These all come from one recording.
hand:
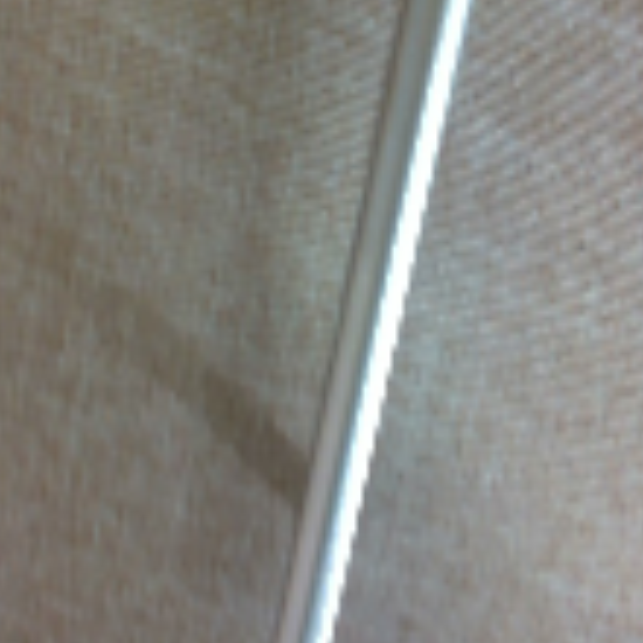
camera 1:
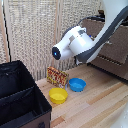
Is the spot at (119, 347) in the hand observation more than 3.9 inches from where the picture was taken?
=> Yep
